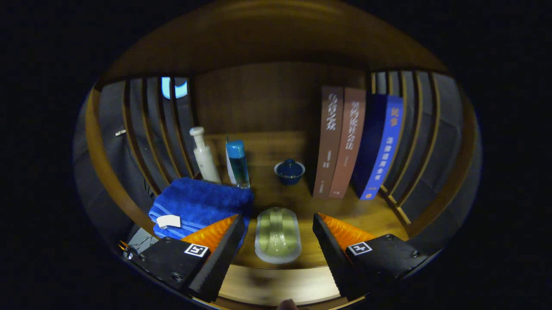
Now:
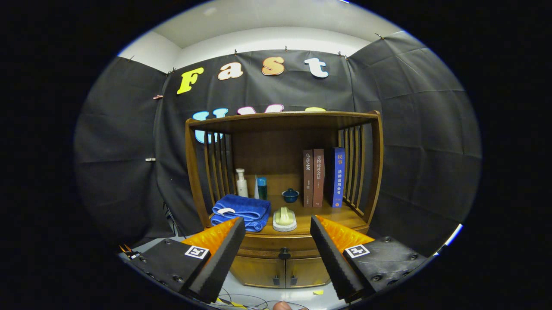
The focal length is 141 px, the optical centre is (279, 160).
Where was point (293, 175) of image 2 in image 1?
[295, 133]
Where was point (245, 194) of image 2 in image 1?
[210, 173]
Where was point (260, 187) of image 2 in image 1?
[234, 160]
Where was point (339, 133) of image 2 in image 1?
[373, 76]
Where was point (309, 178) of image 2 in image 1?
[332, 146]
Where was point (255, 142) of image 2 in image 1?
[228, 81]
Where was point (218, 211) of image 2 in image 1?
[157, 220]
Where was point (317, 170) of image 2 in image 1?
[348, 131]
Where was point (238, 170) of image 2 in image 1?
[193, 132]
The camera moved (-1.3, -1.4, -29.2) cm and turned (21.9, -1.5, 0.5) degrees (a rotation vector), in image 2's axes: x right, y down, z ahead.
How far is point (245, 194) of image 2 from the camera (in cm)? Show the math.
Same point in image 1: (210, 173)
Lens distortion: too large to triangulate
Estimated depth: about 58.3 cm
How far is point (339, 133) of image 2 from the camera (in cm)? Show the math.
Same point in image 1: (373, 76)
Lens distortion: too large to triangulate
Estimated depth: about 63.4 cm
